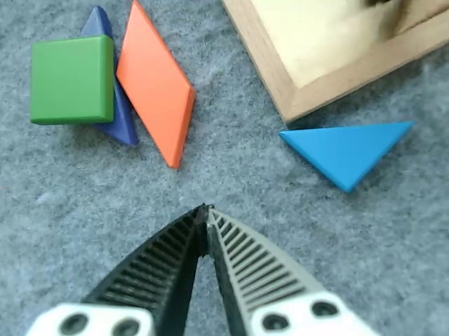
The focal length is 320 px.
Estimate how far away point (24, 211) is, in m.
0.147
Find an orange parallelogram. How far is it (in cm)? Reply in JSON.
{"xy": [154, 83], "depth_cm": 12.9}
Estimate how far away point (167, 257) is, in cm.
9.5
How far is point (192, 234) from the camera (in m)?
0.107
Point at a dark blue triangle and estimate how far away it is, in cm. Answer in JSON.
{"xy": [119, 119], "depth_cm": 13.2}
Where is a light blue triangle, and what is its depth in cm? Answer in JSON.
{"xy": [347, 147], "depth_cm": 11.3}
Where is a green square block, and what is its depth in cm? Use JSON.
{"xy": [70, 79], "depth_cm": 12.8}
